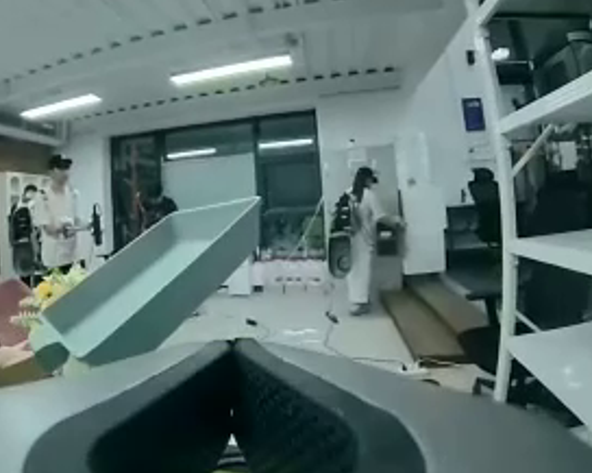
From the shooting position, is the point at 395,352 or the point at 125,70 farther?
the point at 125,70

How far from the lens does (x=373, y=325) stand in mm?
3174

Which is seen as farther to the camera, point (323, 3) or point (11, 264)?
point (11, 264)

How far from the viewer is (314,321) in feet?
11.016

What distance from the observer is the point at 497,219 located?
3609 millimetres

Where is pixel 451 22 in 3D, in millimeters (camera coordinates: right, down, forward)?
(1469, -1823, 2519)

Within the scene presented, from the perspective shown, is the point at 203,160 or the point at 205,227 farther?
the point at 203,160

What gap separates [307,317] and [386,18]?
2.958 meters

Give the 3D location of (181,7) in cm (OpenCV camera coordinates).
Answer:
(-88.0, -185.5, 217.4)

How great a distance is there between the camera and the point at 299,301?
401.0cm

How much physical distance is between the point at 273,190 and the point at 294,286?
4.412 feet

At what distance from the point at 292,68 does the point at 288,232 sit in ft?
7.153

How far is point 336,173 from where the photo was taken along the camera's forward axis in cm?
403.7

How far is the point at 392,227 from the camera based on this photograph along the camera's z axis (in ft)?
12.842

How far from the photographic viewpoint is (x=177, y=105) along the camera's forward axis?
13.962 ft

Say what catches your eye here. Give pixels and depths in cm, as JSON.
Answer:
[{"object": "pan", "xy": [153, 271], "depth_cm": 35.5}]

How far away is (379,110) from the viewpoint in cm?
420.5

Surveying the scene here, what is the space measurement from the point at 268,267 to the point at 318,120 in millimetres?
2060
